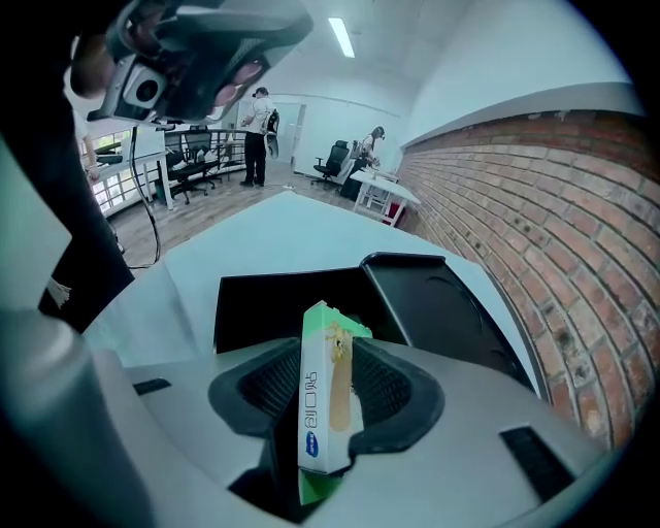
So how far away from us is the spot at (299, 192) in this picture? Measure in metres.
About 2.73 m.
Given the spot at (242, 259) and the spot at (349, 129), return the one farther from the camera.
The spot at (349, 129).
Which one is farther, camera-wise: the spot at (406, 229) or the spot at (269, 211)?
The spot at (406, 229).
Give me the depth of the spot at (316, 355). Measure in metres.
About 0.10 m.
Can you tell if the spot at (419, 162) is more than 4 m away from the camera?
No.
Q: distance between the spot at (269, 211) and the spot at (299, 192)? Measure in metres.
About 2.70 m.
